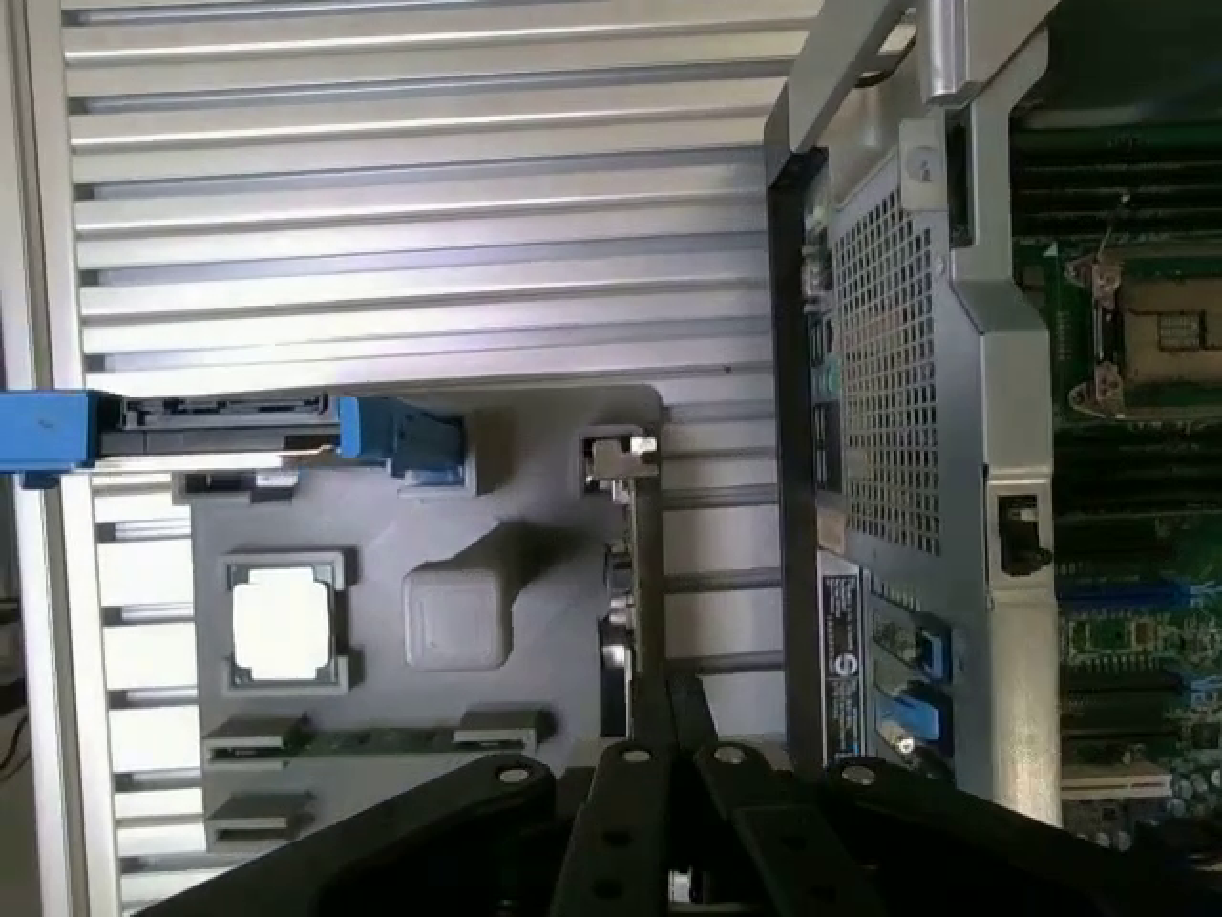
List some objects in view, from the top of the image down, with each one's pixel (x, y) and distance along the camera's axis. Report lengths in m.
1. metal bracket: [846, 37], 0.228 m
2. metal bracket: [965, 42], 0.185 m
3. metal bracket: [923, 163], 0.196 m
4. green motherboard: [1119, 232], 0.330 m
5. metal bracket: [1102, 396], 0.327 m
6. blue and black bracket: [44, 436], 0.194 m
7. blue and black bracket: [919, 709], 0.218 m

